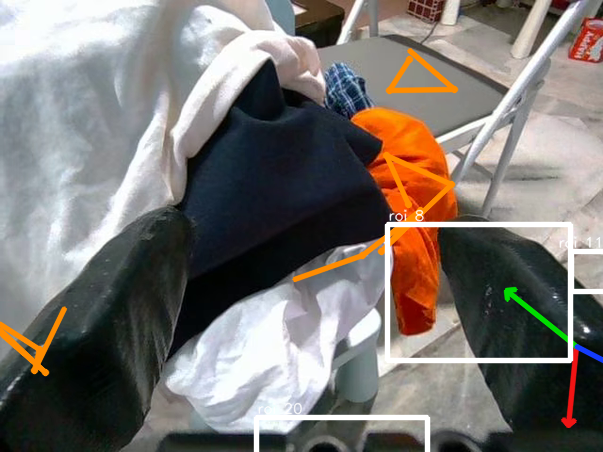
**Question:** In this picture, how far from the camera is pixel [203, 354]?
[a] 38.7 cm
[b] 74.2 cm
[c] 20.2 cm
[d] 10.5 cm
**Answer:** [c]

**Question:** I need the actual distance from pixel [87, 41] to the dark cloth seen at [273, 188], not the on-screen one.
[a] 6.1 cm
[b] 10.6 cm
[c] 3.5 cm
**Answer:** [b]

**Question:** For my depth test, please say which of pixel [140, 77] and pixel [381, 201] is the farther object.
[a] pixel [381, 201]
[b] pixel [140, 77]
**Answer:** [a]

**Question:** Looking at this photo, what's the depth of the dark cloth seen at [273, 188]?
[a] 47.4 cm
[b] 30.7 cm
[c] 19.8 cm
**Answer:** [c]

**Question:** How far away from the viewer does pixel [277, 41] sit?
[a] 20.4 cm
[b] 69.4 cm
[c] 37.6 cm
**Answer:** [a]

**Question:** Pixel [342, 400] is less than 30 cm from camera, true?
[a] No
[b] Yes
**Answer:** [a]

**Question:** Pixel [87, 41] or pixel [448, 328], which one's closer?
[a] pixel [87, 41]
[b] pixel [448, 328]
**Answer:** [a]

